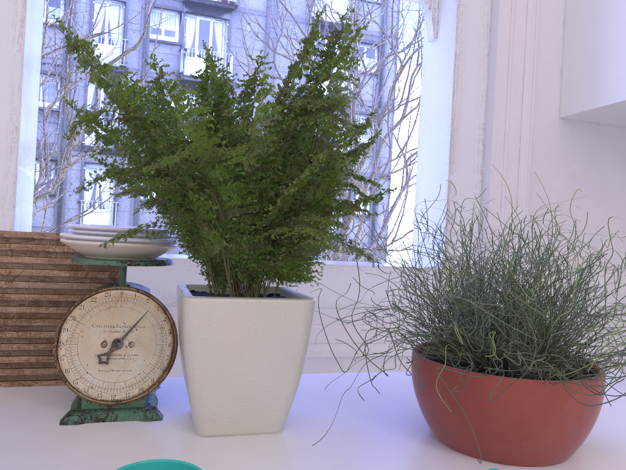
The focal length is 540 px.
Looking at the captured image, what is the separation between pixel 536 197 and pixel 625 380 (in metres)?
0.56

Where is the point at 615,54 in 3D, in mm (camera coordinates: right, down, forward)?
(739, -441, 1323)

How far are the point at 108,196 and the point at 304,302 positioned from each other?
398 cm

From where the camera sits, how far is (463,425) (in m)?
0.63

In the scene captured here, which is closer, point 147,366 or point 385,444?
point 385,444

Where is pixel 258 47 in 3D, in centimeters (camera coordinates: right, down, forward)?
(-47, -160, 462)

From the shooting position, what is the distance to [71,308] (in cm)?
72

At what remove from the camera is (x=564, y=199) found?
1.50 meters

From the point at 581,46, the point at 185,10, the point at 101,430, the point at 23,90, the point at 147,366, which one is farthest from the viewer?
the point at 185,10

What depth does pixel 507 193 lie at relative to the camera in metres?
1.44

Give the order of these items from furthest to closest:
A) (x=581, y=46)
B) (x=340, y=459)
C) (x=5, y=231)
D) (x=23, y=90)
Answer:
(x=581, y=46)
(x=23, y=90)
(x=5, y=231)
(x=340, y=459)

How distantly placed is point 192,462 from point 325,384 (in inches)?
14.9

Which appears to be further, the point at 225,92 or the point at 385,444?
the point at 385,444

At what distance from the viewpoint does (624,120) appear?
1491 millimetres

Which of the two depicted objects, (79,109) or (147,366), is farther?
(147,366)

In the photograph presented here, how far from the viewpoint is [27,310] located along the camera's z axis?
0.83 meters

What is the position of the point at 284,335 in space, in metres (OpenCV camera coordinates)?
(-0.03, 0.12, 0.66)

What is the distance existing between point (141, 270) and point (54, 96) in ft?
11.6

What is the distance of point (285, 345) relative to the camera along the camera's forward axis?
2.19 ft

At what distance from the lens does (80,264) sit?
85cm

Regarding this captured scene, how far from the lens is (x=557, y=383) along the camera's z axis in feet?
1.86

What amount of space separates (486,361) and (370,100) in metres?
4.49

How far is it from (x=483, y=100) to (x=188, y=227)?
3.54 ft
